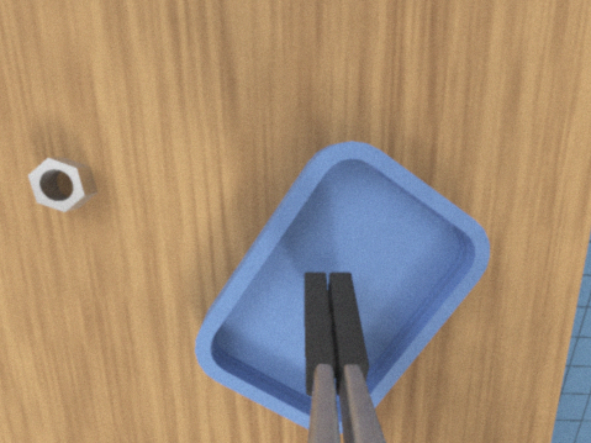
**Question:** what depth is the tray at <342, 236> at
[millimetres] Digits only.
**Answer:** 120

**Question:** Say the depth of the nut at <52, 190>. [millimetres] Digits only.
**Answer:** 107

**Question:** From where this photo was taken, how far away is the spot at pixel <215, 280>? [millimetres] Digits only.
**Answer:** 123

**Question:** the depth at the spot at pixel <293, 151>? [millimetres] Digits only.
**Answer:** 114

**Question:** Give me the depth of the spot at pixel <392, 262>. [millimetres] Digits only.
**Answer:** 124

